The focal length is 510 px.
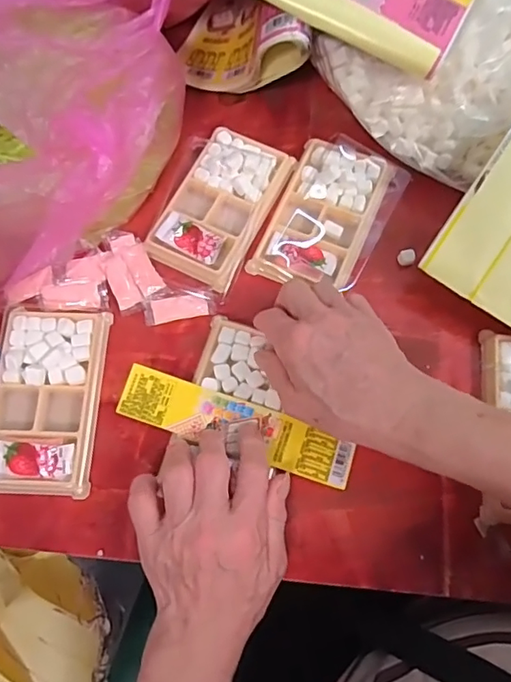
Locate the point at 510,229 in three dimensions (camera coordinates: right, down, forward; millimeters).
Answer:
(183, -80, 368)

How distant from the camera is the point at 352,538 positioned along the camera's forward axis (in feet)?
1.143

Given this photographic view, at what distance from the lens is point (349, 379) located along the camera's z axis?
303 mm

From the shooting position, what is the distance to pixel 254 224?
0.421 m

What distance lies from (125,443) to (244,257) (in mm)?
172

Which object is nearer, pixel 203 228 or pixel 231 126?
pixel 203 228

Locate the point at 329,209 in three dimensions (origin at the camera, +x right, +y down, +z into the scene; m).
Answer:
(0.061, -0.108, 0.422)

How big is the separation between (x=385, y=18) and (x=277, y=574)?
0.384 m

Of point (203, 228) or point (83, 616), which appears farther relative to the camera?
point (83, 616)

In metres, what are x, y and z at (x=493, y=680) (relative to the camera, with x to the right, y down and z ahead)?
(0.142, 0.203, 0.304)

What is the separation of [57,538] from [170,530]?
0.326 feet

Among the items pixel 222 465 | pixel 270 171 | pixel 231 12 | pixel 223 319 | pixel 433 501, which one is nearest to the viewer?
pixel 222 465

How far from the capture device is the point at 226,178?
0.432m

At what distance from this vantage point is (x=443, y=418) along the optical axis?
287 millimetres

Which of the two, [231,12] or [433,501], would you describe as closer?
[433,501]

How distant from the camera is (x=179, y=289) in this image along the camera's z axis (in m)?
0.411

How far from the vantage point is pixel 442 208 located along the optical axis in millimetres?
417

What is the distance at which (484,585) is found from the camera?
337mm

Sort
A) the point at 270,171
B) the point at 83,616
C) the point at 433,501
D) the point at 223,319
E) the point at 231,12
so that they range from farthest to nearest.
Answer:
the point at 83,616 > the point at 231,12 > the point at 270,171 > the point at 223,319 > the point at 433,501

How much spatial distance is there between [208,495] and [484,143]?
0.351 meters

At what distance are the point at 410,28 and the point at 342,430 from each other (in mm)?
292

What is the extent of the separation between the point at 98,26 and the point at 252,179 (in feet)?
0.538

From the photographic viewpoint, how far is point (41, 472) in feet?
1.171
